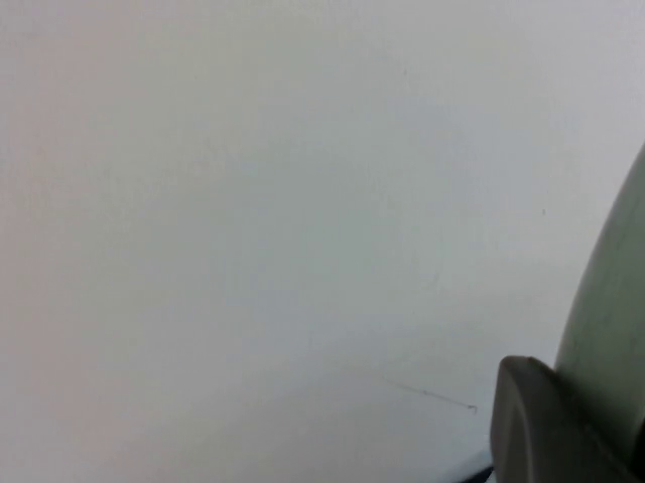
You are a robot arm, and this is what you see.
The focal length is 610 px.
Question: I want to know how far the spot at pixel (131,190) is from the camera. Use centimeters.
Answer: It's 32.3 cm away.

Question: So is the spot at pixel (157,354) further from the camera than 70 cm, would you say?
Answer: No

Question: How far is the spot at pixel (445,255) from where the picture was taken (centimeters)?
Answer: 42.4 cm.

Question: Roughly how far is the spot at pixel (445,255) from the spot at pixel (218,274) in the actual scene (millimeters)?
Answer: It's about 159 mm.

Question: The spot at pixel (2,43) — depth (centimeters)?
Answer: Its depth is about 27.4 cm.

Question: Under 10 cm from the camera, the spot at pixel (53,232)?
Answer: No

